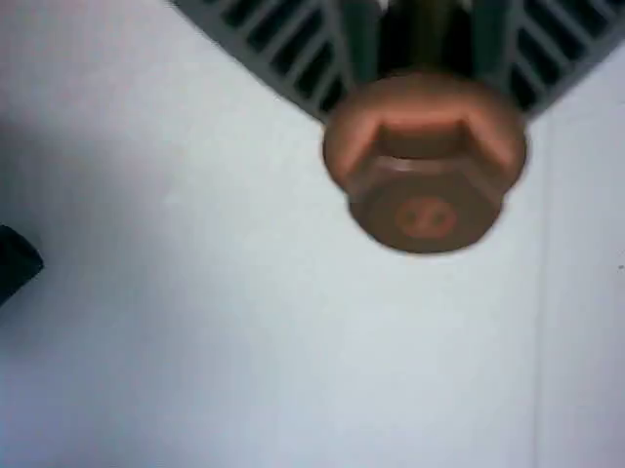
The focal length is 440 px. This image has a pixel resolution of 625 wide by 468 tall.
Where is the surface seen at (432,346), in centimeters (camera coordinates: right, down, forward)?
(8.4, 7.6, 28.7)

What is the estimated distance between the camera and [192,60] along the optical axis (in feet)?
0.942

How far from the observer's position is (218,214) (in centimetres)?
28.8

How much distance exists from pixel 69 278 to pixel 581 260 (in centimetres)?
32.9

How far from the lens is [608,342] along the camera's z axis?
0.284 meters

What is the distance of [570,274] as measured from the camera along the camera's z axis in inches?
11.17

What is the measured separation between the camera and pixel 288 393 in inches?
11.32

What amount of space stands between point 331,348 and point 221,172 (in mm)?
135

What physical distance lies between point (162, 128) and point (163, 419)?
0.620ft

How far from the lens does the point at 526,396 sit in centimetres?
28.5

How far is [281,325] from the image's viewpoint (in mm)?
288

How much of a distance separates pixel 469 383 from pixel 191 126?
0.799 ft

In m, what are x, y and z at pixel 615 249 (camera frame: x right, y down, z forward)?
(0.199, 0.013, 0.283)

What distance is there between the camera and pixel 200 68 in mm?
287

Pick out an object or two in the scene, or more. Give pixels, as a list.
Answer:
- copper bolt (425, 180)
